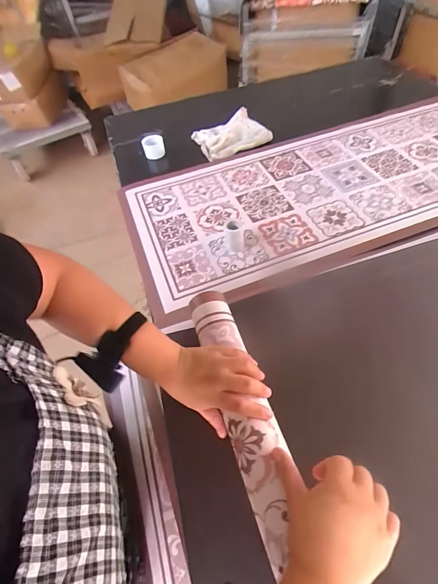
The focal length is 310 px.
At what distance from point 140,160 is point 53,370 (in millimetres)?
894

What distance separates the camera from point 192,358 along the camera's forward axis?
1.431ft

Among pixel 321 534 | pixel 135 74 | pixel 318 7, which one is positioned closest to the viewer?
pixel 321 534

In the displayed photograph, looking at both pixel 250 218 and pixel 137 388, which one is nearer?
pixel 137 388

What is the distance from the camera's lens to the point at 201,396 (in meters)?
0.416

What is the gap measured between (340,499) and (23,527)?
26.6cm

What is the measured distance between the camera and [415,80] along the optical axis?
1203 mm

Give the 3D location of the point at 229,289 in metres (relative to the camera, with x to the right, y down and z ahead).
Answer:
(0.023, -0.006, 0.644)

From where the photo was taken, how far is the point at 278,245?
0.707 metres

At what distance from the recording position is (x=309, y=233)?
0.717 meters

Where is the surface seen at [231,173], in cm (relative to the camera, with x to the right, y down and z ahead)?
(3.5, -33.9, 88.7)

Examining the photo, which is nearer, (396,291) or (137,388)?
(137,388)

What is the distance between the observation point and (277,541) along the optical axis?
13.04 inches

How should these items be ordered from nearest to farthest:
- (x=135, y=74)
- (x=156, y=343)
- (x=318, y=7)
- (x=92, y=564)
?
(x=92, y=564)
(x=156, y=343)
(x=318, y=7)
(x=135, y=74)

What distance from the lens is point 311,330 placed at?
0.612 metres

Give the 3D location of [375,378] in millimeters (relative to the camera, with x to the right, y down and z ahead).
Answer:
(302, 167, 602)

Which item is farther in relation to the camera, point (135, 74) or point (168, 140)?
point (135, 74)

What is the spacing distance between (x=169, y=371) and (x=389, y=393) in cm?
43.3

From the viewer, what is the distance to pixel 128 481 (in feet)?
1.546

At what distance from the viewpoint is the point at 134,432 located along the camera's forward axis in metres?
0.485

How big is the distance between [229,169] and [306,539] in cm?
84.9

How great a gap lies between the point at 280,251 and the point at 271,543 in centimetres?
52.0

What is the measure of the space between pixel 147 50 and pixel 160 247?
7.392ft
